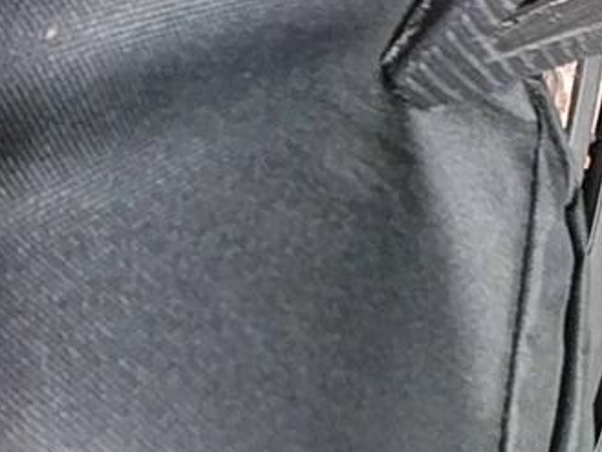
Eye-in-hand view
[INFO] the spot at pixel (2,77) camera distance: 2.7 in
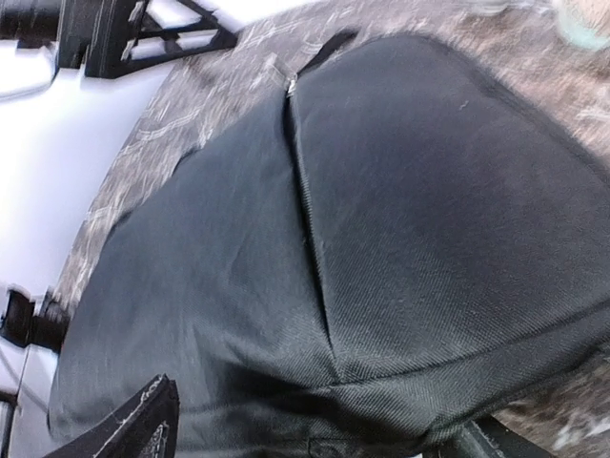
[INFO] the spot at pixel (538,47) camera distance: 9.9 in
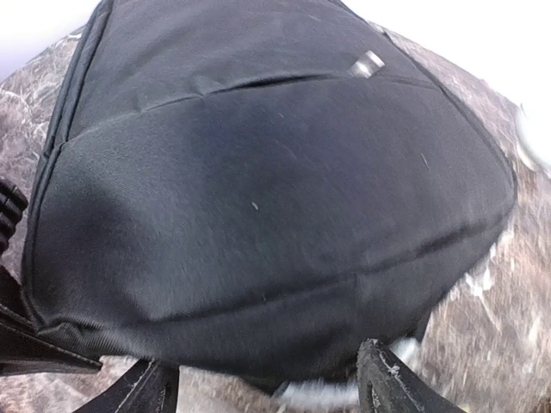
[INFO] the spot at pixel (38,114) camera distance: 11.3 in
